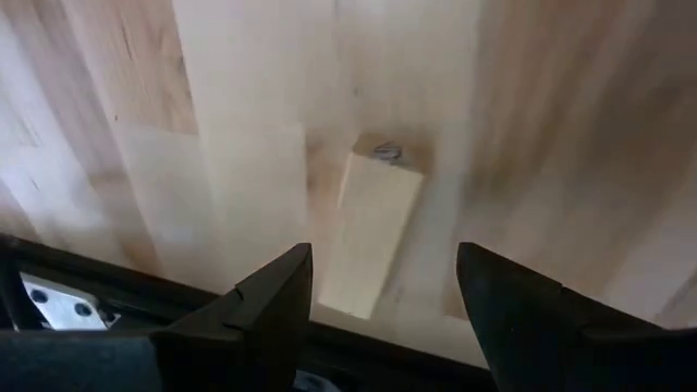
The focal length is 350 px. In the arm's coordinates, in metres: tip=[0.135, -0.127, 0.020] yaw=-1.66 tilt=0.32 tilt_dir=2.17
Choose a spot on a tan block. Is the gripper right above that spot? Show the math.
Tan block: pixel (371, 235)
Going straight down, the gripper lands at: (392, 230)
Offset right in the image ≈ -0.008 m
Offset up in the image ≈ -0.004 m
Image right, in the arm's axes = (cos(yaw), sin(yaw)) = (cos(-1.66), sin(-1.66)) = (-0.089, -0.996)
Image up, in the arm's axes = (-sin(yaw), cos(yaw)) = (0.996, -0.089)
Move = offset right · image right + offset up · image up = -0.008 · (-0.089, -0.996) + (-0.004) · (0.996, -0.089) = (-0.003, 0.008) m
Target = tip + move = (0.135, -0.127) + (-0.003, 0.008) = (0.132, -0.119) m
Distance to move = √((-0.003)² + 0.008²) = 0.009 m
Lined up (within 0.02 m)? 0.009 < 0.02, so yes
